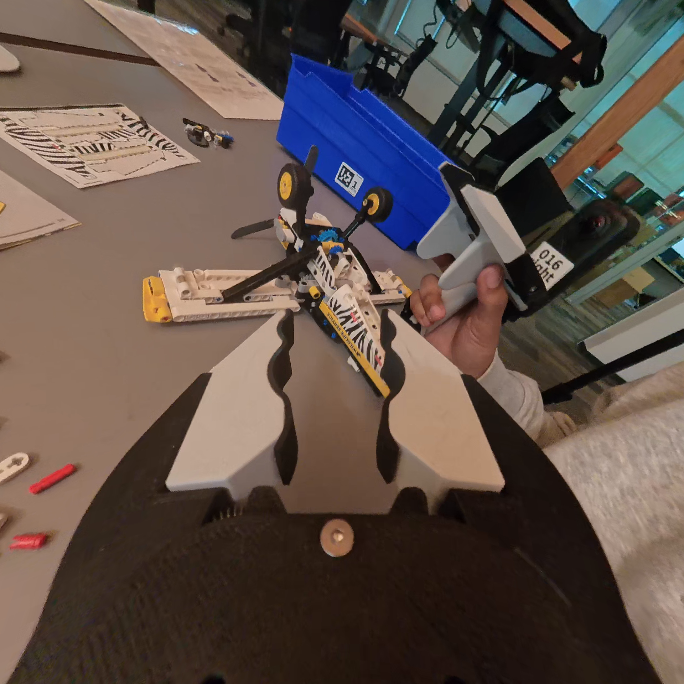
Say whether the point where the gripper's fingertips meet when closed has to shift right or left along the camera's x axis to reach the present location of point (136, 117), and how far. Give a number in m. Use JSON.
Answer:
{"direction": "left", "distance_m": 0.234}

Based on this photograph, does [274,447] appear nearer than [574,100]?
Yes

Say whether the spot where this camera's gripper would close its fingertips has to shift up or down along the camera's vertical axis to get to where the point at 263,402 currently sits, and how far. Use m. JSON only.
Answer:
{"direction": "down", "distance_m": 0.032}

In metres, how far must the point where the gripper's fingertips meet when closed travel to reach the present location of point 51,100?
0.381

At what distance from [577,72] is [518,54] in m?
0.326

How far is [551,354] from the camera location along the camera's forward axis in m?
2.275

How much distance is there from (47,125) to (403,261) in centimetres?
41.0

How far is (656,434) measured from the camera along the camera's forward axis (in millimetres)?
211

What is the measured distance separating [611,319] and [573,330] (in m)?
1.478

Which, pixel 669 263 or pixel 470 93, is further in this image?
pixel 669 263

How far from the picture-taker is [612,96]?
12.423ft

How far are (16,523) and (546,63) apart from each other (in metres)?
1.836

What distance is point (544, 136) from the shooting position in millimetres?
1638

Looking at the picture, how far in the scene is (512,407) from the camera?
29.6 cm

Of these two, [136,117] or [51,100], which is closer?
[51,100]

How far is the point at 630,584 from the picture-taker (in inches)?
6.46

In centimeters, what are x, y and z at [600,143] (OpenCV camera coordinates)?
(176.1, -135.5, 195.9)

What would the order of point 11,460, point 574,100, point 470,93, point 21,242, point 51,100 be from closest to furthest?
point 11,460
point 21,242
point 51,100
point 470,93
point 574,100

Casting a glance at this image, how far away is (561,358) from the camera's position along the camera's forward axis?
2323mm

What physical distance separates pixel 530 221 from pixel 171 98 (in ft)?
8.356

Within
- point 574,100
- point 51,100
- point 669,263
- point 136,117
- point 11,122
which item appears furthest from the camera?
point 574,100

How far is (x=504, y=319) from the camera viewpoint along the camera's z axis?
0.303 meters

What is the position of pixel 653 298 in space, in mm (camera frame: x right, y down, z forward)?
(4121, -577, 3796)

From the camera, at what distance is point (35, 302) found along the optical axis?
0.578ft

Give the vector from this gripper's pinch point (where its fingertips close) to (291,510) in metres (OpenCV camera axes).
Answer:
(-0.031, 0.119, 0.025)

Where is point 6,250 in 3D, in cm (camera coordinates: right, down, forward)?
(-21.7, -5.9, 18.6)

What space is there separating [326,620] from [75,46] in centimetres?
60.1
